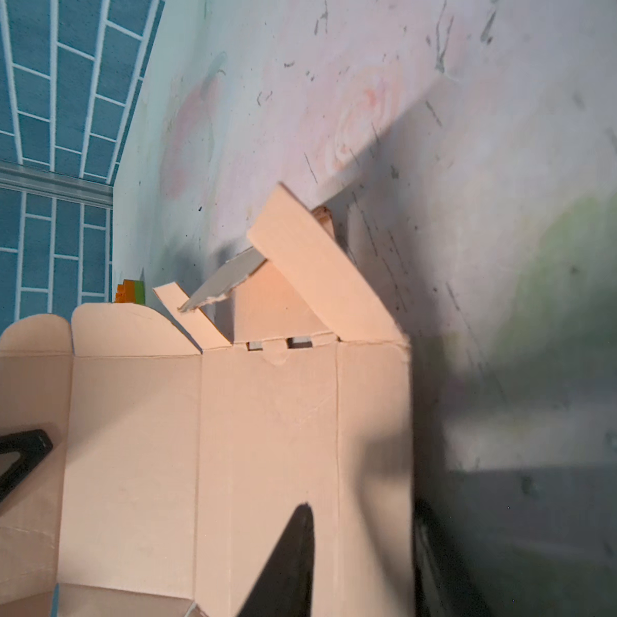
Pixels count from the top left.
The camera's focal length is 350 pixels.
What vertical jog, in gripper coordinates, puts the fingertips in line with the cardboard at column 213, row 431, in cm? down: 4.4 centimeters
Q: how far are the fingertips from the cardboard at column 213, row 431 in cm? 11.8 centimeters
